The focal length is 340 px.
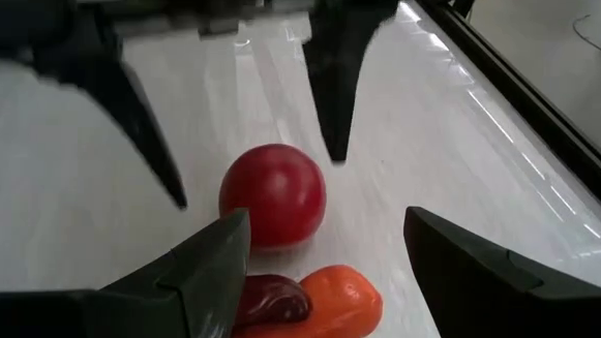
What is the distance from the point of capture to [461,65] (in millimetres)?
401

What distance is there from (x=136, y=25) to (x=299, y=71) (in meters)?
0.244

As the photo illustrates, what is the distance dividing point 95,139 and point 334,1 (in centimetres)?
23.3

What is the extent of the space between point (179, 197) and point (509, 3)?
130.52 inches

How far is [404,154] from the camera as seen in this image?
29.8cm

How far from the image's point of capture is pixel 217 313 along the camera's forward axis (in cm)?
7.8

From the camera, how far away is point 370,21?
0.157 m

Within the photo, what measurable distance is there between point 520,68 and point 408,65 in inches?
84.15

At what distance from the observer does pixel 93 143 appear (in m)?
0.280

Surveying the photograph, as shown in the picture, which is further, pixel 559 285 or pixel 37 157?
pixel 37 157

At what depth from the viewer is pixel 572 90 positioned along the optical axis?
194.5 cm

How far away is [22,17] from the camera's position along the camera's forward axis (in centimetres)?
10.8

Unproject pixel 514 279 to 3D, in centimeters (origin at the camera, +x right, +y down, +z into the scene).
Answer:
(4.0, 2.1, 6.2)

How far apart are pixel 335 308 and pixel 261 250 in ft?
0.191

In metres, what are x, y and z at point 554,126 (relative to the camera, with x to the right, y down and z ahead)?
(0.243, -0.041, 0.320)

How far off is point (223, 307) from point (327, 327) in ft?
0.347

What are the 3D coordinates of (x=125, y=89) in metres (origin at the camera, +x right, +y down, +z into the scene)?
(-0.070, -0.032, 0.133)

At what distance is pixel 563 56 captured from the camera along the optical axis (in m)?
2.190

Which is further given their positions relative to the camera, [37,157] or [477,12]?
[477,12]

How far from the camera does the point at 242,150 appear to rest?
288 mm

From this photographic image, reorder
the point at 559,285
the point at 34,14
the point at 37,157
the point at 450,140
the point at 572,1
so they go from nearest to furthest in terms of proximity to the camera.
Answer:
the point at 559,285
the point at 34,14
the point at 37,157
the point at 450,140
the point at 572,1

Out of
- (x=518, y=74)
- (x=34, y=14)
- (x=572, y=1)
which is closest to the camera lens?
(x=34, y=14)

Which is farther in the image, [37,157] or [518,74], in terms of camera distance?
[518,74]
